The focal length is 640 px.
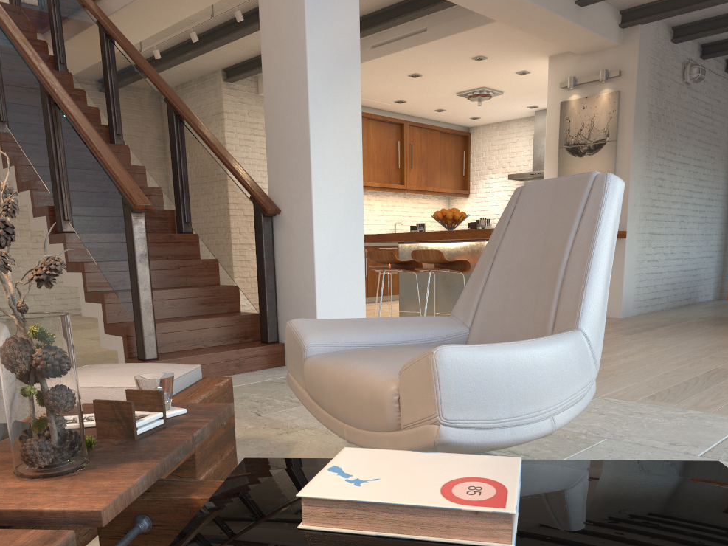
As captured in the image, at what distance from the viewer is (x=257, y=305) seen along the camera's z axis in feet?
14.8

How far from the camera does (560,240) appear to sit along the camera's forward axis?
7.08 feet

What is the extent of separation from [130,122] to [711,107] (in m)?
6.92

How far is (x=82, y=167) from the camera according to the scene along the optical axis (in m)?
4.21

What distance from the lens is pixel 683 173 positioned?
7987 millimetres

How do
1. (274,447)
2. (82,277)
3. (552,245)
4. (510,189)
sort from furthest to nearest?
(510,189), (82,277), (274,447), (552,245)

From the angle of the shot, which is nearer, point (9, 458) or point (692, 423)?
point (9, 458)

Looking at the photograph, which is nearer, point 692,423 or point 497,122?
point 692,423

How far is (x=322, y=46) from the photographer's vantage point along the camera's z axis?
4.19 metres

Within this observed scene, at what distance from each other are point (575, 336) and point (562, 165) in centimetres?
596

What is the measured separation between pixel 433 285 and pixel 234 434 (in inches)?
165

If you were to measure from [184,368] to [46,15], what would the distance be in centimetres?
583

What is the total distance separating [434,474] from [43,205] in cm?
454

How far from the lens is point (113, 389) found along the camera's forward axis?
1801 mm

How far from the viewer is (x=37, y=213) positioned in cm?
469

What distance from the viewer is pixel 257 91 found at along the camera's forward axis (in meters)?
9.09

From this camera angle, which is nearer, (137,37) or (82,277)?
(82,277)

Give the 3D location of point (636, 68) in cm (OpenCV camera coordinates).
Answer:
(274, -201, 692)

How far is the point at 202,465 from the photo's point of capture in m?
1.80

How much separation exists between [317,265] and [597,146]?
4.30m

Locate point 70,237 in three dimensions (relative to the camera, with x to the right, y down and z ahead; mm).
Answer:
(-1951, -226, 4410)

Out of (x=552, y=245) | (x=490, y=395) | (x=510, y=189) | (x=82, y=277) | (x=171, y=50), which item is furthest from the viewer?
(x=510, y=189)

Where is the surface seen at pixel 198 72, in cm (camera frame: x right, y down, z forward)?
(-211, -250, 888)
